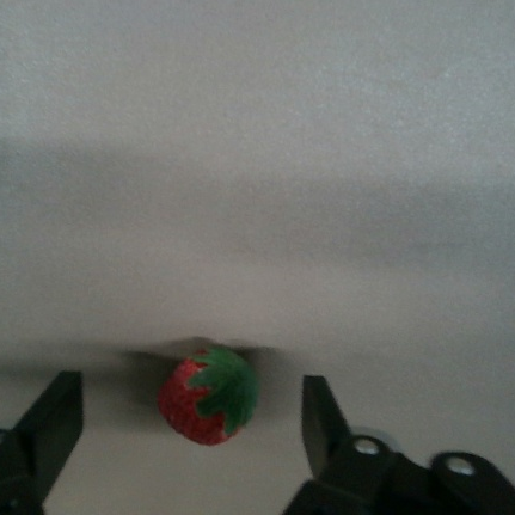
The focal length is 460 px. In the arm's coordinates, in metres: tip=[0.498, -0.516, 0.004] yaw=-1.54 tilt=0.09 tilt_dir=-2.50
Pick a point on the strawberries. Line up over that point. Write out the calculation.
Strawberries: pixel (208, 394)
Where the gripper would land: (192, 408)
Offset right in the image ≈ 0.005 m
Offset up in the image ≈ 0.013 m
Image right, in the arm's axes = (cos(yaw), sin(yaw)) = (cos(-1.54), sin(-1.54)) = (0.031, -1.000)
Image up, in the arm's axes = (-sin(yaw), cos(yaw)) = (1.000, 0.031)
Move = offset right · image right + offset up · image up = 0.005 · (0.031, -1.000) + 0.013 · (1.000, 0.031) = (0.013, -0.005) m
Target = tip + move = (0.498, -0.516) + (0.013, -0.005) = (0.511, -0.521) m
Length of the move = √(0.013² + (-0.005)²) = 0.014 m
Lined up before the move (within 0.02 m)? 0.014 < 0.02, so yes
